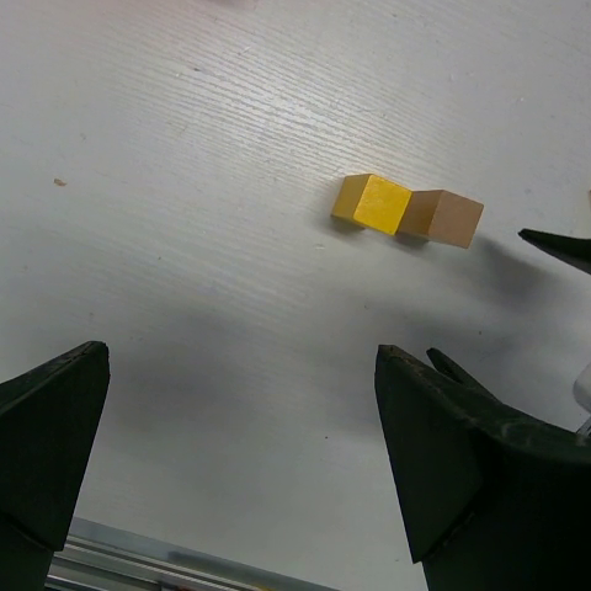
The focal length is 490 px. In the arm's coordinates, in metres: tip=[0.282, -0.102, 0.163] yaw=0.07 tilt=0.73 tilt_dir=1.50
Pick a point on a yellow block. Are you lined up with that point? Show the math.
Yellow block: at (371, 202)
Spot straight below the gripper: (220, 288)
Error right in the image ≈ 0.075 m
Error up in the image ≈ 0.050 m
Image right, in the arm's axes = (cos(yaw), sin(yaw)) = (cos(0.07), sin(0.07)) = (0.998, 0.070)
Image up, in the arm's axes = (-sin(yaw), cos(yaw)) = (-0.070, 0.998)
Move = error right · image right + error up · image up = 0.075 · (0.998, 0.070) + 0.050 · (-0.070, 0.998) = (0.071, 0.055) m
New position = tip + move = (0.282, -0.102) + (0.071, 0.055) = (0.353, -0.047) m
Length of the move = √(0.071² + 0.055²) = 0.090 m
Lined up (within 0.02 m)? 0.090 ≥ 0.02, so no
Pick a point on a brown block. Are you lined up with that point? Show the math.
Brown block: at (440, 216)
Spot straight below the gripper: (220, 288)
Error right in the image ≈ 0.111 m
Error up in the image ≈ 0.043 m
Image right, in the arm's axes = (cos(yaw), sin(yaw)) = (cos(0.07), sin(0.07)) = (0.998, 0.070)
Image up, in the arm's axes = (-sin(yaw), cos(yaw)) = (-0.070, 0.998)
Move = error right · image right + error up · image up = 0.111 · (0.998, 0.070) + 0.043 · (-0.070, 0.998) = (0.108, 0.051) m
New position = tip + move = (0.282, -0.102) + (0.108, 0.051) = (0.390, -0.051) m
Length of the move = √(0.108² + 0.051²) = 0.119 m
Lined up (within 0.02 m)? 0.119 ≥ 0.02, so no
